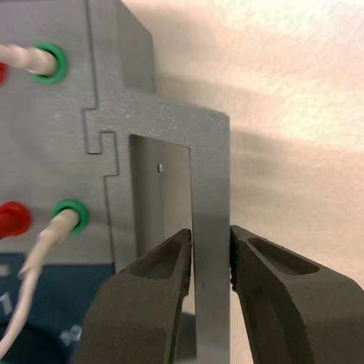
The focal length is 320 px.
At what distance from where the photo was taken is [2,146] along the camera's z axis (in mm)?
124

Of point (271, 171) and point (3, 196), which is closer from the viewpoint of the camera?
point (3, 196)

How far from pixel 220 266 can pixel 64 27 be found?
105 millimetres

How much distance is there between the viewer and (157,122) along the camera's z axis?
119mm

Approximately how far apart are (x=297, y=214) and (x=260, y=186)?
0.109 ft

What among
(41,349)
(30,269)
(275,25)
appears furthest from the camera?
(275,25)

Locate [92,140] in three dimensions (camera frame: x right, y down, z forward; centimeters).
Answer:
(-3.3, -1.5, 12.1)

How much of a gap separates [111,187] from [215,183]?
0.040m

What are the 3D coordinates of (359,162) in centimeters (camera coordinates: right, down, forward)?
(11.7, -1.3, 21.0)

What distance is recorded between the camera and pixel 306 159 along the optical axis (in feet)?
0.695

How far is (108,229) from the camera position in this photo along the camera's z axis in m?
0.128

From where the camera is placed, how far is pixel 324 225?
0.728ft

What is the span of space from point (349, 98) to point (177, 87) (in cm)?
10.9

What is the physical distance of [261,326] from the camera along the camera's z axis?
106 mm

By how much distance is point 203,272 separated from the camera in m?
0.128

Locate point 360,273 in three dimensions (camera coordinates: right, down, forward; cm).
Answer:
(12.9, 6.7, 22.9)

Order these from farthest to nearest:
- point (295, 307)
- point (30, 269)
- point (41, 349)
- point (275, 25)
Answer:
point (275, 25), point (41, 349), point (30, 269), point (295, 307)

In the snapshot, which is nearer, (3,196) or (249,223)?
(3,196)

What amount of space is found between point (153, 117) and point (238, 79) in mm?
105

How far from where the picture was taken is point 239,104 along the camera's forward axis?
8.12 inches

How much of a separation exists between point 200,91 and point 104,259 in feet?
0.407

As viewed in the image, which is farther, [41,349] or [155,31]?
[155,31]

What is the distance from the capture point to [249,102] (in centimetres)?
20.6
